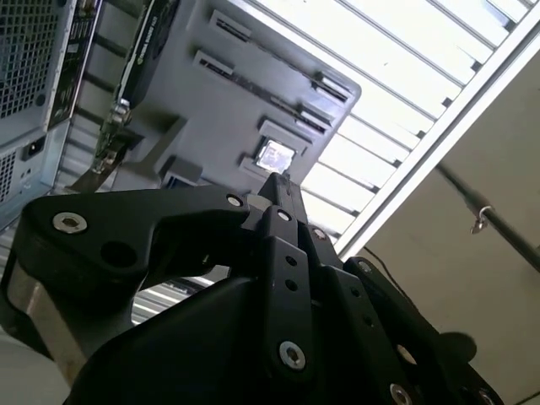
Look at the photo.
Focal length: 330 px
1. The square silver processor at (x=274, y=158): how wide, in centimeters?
3.5cm
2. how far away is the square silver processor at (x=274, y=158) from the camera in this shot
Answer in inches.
14.1in
